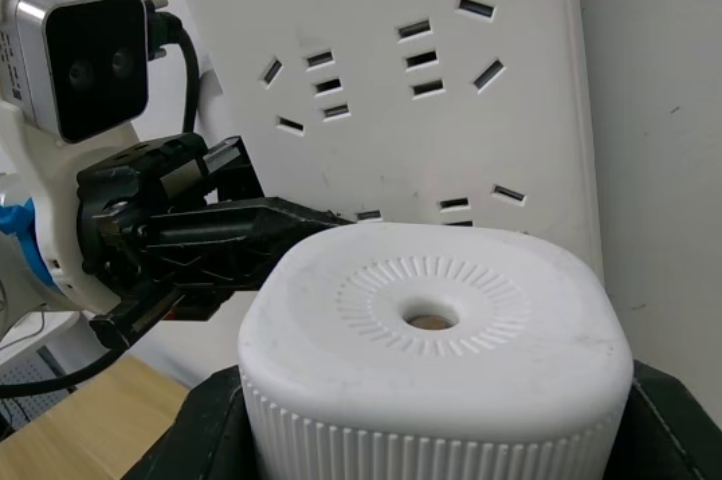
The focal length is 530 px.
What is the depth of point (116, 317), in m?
0.15
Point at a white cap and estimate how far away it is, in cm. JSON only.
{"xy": [435, 459], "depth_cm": 6.3}
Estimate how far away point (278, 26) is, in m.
0.12
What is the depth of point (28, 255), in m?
0.18
